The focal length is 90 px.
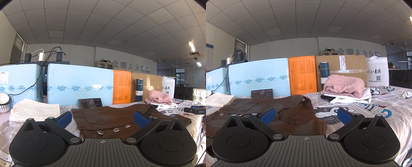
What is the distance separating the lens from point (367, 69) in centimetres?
71.6

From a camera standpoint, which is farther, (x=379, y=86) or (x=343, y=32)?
(x=343, y=32)

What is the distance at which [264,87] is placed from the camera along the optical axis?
2.072 ft

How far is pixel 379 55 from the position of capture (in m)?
3.946

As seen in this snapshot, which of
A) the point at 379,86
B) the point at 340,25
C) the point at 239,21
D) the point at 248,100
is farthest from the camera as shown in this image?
the point at 340,25

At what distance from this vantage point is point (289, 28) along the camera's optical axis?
2.895 meters

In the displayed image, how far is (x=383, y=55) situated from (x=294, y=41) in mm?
4918

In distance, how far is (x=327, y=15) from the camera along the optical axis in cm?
214.8

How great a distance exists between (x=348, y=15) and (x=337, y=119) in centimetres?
298.9

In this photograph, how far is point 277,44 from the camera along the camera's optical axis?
3.736 m

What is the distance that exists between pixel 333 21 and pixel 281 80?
2.919m

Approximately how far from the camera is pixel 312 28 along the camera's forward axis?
3.019 meters

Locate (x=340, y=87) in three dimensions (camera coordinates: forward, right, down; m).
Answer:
(0.418, 0.156, 0.008)

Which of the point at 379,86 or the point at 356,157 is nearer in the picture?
the point at 356,157

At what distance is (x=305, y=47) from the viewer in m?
3.851

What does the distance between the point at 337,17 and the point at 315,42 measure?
173.8 cm

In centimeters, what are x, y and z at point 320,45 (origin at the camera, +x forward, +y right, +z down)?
(383.2, 64.4, -172.3)

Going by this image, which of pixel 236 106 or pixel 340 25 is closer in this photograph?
pixel 236 106

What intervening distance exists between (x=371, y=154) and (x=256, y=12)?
2.749 m

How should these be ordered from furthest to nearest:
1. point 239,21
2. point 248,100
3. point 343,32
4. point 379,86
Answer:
point 343,32, point 239,21, point 379,86, point 248,100

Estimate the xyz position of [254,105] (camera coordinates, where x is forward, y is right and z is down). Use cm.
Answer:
(40.1, -24.0, 9.2)

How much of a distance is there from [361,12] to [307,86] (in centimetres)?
271.2

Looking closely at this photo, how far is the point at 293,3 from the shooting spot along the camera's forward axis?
1.584 metres
